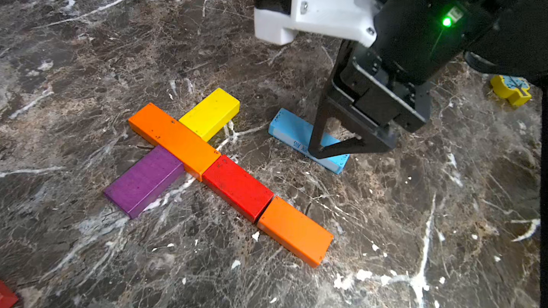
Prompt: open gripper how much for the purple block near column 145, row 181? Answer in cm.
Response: 3.3

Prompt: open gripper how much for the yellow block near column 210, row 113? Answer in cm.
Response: 3.3

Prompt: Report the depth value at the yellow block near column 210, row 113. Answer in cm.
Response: 25.9

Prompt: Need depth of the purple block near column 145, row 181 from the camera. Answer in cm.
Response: 21.4

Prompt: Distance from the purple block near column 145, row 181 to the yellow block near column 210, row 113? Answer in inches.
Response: 3.5

